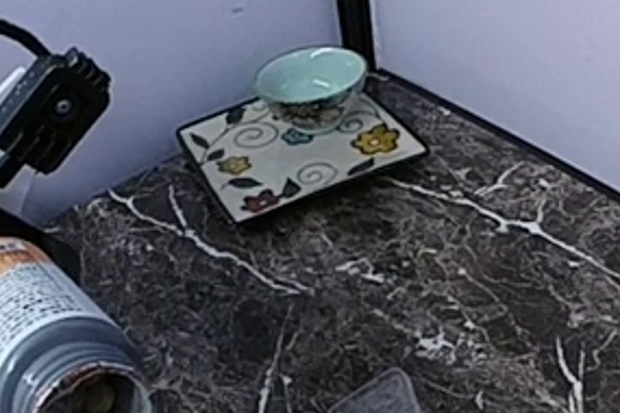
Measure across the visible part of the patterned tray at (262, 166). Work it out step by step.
Physical size ≈ 20.6 cm
Opposite edges: (204, 177), (386, 110)
Size in the image = sqrt((386 - 204)^2 + (177 - 110)^2) = 194 px
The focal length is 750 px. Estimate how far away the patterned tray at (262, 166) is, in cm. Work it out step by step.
Depth = focal length * physical size / size in the image = 750 * 20.6 / 194 = 79.6 cm
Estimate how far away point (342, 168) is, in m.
0.723
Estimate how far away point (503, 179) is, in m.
0.701
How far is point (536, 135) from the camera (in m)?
0.756
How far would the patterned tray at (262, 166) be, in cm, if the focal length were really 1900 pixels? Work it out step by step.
Depth = focal length * physical size / size in the image = 1900 * 20.6 / 194 = 201.8 cm
